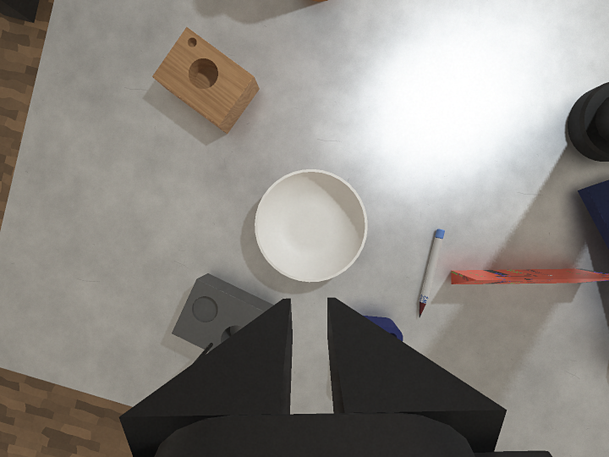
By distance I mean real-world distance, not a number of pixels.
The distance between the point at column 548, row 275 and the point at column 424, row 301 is 13.3 centimeters.
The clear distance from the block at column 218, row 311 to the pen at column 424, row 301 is 17.9 centimeters.
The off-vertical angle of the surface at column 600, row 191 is 78 deg.
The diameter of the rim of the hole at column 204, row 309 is 3.1 centimeters.
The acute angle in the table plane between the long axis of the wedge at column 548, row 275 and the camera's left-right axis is 1 deg.
